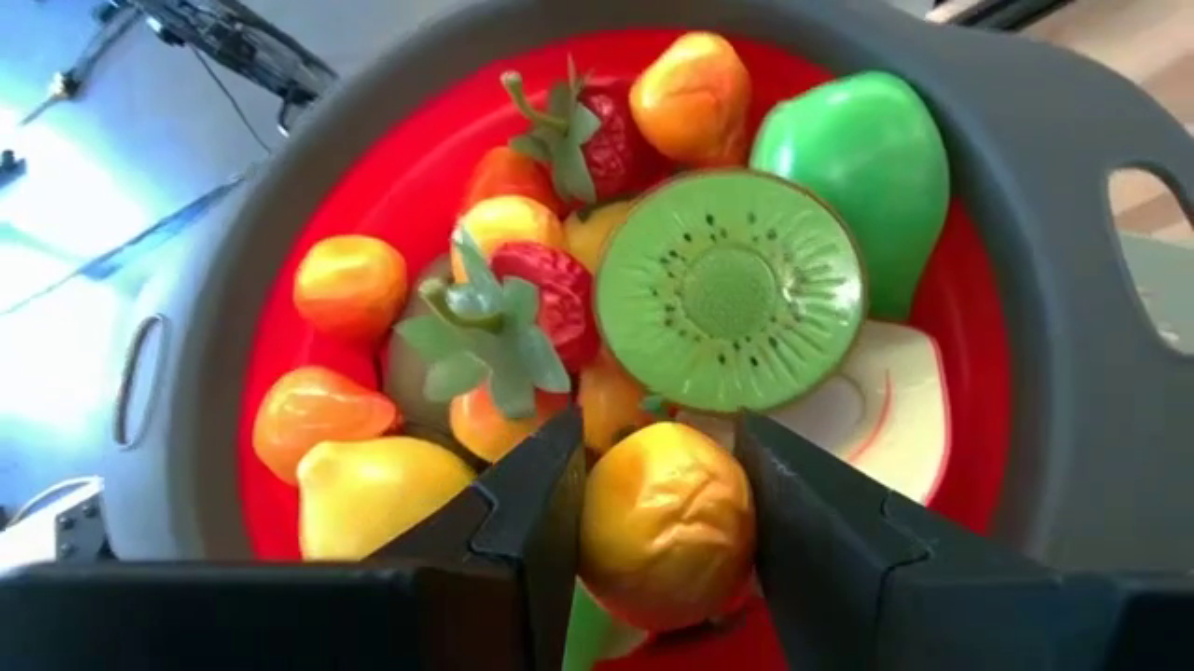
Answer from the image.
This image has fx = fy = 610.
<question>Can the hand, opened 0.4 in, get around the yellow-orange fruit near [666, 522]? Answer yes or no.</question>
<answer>No.</answer>
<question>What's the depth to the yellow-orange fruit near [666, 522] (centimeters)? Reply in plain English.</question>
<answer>The yellow-orange fruit near [666, 522] is at a depth of 8 cm.</answer>
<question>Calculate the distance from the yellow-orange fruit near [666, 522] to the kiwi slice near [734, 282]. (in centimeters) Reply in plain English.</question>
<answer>The direct distance between the yellow-orange fruit near [666, 522] and the kiwi slice near [734, 282] works out to 5 cm.</answer>
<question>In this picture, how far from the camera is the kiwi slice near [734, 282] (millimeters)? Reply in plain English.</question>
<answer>The kiwi slice near [734, 282] appears at a camera distance of 114 mm.</answer>
